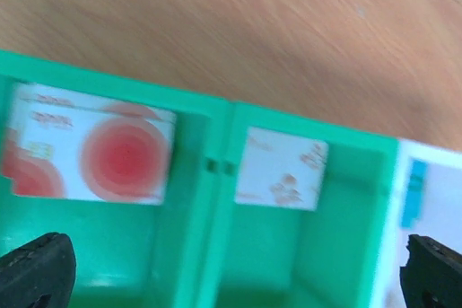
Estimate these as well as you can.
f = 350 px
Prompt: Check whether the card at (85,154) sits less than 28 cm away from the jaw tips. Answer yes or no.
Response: Yes.

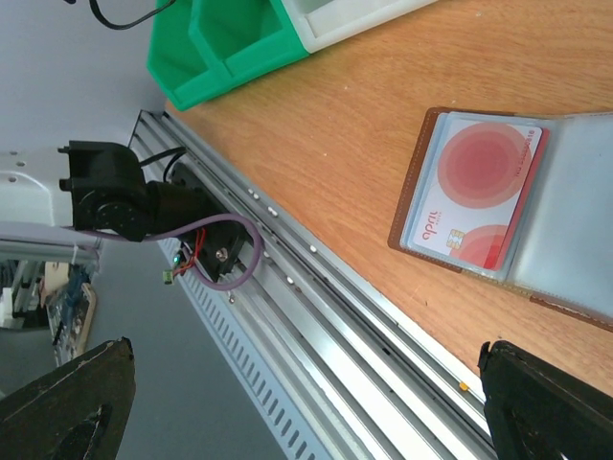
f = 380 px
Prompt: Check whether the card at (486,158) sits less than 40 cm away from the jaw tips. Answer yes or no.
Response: Yes.

